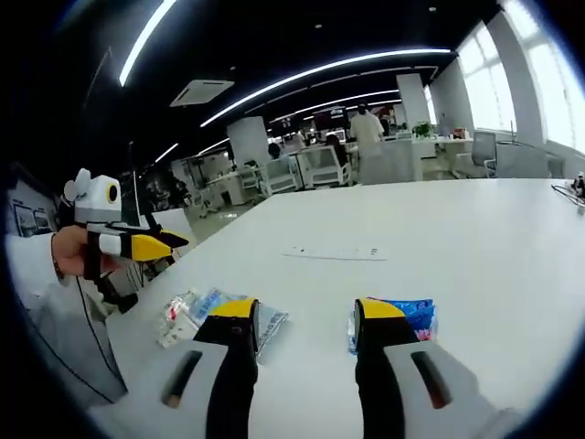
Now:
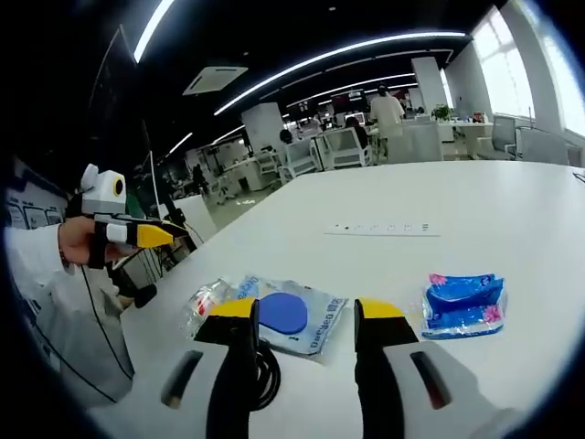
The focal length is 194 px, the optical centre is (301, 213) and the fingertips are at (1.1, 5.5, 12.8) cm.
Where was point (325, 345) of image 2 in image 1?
[263, 349]
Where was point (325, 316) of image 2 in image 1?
[267, 327]
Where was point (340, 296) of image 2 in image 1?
[281, 311]
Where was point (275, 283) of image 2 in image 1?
[233, 297]
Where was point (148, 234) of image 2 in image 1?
[143, 246]
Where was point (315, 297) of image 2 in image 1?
[263, 310]
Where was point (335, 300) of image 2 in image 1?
[277, 314]
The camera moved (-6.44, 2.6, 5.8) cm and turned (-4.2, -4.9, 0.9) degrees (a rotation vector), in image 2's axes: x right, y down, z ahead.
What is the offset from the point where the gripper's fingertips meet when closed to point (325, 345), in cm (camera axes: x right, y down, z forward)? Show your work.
In image 1: (263, 349)
Lens distortion: too large to triangulate
Estimated depth ≈ 22.1 cm
Right of the camera ≈ 3.3 cm
Down from the camera ≈ 18.2 cm
From the fingertips = (right, down, depth) − fingertips = (3.3, 18.2, 22.1) − (1.1, 5.5, 12.8) = (2.2, 12.7, 9.3) cm
Between the fingers? no
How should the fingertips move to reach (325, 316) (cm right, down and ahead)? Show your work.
In image 1: (267, 327)
Lens distortion: too large to triangulate
Estimated depth ≈ 24.7 cm
Right of the camera ≈ 3.4 cm
Down from the camera ≈ 14.7 cm
From the fingertips = (right, down, depth) − fingertips = (3.4, 14.7, 24.7) − (1.1, 5.5, 12.8) = (2.3, 9.2, 11.9) cm
Between the fingers? no
